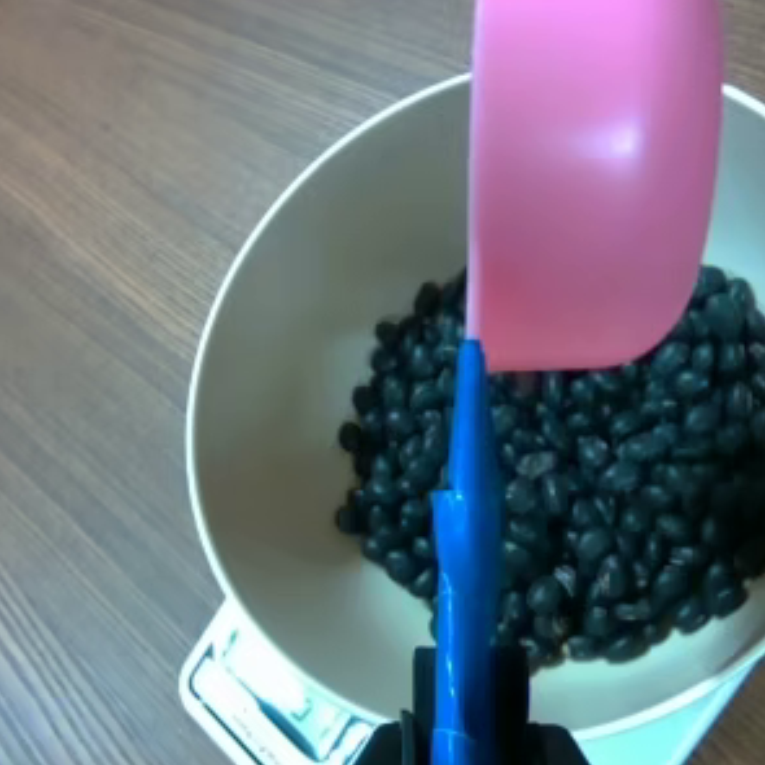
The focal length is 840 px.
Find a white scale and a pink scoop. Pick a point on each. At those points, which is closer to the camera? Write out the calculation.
White scale: at (286, 735), depth ≈ 27.6 cm
Pink scoop: at (597, 60), depth ≈ 10.4 cm
Comparison: 10.4 < 27.6
Closer to the camera: pink scoop
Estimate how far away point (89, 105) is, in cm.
42.7
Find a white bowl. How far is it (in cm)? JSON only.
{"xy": [361, 234], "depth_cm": 24.5}
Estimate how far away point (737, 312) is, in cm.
22.6
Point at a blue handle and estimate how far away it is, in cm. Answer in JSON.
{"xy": [465, 506], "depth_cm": 9.5}
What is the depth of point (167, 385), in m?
0.36
